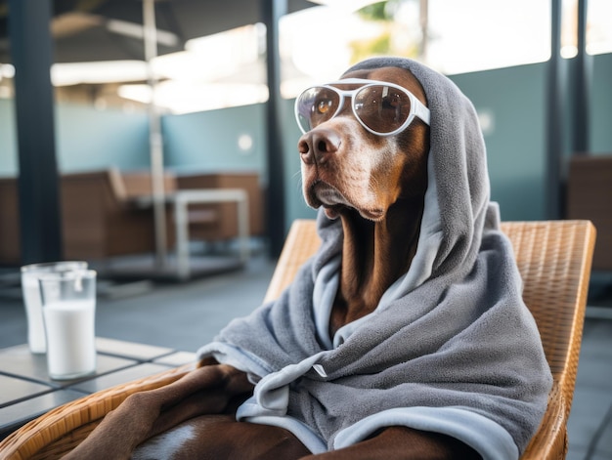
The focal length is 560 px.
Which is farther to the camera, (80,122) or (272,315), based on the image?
(80,122)

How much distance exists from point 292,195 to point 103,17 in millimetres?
2635

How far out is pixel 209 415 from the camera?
42.6 inches

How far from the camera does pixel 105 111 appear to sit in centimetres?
919

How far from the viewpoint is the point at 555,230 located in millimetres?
1353

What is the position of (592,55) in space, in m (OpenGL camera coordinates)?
(2.58, 1.57, -5.01)

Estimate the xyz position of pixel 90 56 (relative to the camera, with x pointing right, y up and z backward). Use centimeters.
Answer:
(-223, 180, -577)

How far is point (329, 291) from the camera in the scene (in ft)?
3.70

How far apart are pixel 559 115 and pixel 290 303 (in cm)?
398

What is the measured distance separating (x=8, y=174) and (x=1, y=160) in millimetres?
212

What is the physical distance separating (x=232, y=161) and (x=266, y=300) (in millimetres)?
7728

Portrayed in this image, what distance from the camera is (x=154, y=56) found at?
16.0ft

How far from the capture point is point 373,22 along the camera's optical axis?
1370 centimetres

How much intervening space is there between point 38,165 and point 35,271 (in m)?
2.56

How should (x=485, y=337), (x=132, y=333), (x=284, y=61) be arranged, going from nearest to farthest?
(x=485, y=337), (x=132, y=333), (x=284, y=61)

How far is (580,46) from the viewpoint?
4789 mm

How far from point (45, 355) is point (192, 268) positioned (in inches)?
151

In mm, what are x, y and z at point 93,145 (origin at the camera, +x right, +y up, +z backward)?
(-3486, 1394, -9141)

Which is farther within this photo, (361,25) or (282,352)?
(361,25)

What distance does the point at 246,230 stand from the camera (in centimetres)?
652

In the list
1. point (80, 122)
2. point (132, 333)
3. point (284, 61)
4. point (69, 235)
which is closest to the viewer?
point (132, 333)

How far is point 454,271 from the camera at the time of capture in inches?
39.6

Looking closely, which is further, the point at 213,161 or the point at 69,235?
the point at 213,161
